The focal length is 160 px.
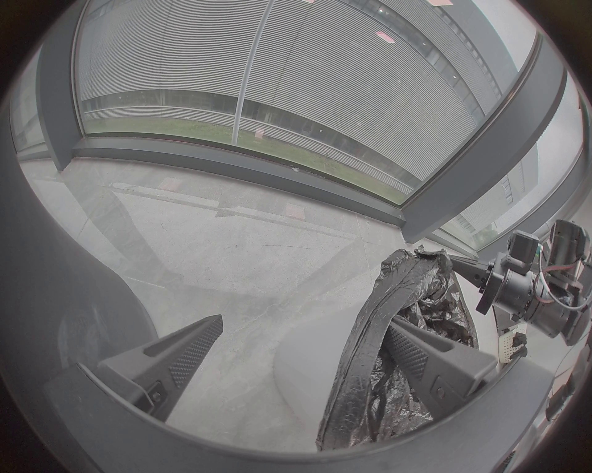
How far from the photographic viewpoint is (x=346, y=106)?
12.94 inches

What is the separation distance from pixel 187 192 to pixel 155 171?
13.7 cm

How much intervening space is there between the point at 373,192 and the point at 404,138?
228mm

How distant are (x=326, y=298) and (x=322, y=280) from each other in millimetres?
41

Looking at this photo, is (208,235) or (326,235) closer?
(208,235)

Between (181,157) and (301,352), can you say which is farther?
(181,157)

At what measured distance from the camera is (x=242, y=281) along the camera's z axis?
0.290 m

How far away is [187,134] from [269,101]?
0.255 meters

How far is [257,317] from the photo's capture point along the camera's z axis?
0.881 ft

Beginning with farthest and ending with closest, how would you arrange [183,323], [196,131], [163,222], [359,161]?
[359,161] > [196,131] > [163,222] > [183,323]

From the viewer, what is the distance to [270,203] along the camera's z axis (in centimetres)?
41.2

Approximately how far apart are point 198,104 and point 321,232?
483 mm

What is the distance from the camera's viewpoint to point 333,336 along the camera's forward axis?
30.1cm

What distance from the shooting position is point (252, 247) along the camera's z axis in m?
0.333

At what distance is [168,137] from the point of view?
343 mm

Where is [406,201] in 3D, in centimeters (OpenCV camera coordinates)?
(46.2, -15.2, 58.3)

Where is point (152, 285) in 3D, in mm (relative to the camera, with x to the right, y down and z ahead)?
(-256, 85, 218)

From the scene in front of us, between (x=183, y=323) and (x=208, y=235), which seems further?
(x=208, y=235)

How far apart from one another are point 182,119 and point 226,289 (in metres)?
0.467

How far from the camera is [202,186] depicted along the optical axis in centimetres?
36.0

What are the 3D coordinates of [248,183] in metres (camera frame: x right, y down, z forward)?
(-0.134, -0.150, 0.419)

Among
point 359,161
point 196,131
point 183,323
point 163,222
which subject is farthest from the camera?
point 359,161

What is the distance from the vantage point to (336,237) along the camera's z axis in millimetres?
439
